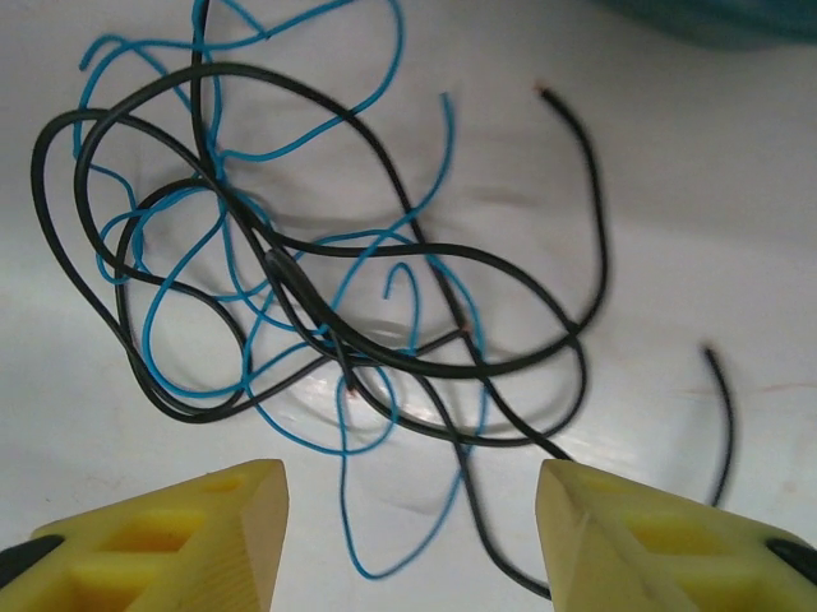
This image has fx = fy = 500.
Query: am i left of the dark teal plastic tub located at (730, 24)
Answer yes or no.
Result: yes
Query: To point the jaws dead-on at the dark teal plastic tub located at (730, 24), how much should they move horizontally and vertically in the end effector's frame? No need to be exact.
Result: right by 8cm; up by 8cm
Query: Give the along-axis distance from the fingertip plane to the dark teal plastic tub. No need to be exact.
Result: 8cm
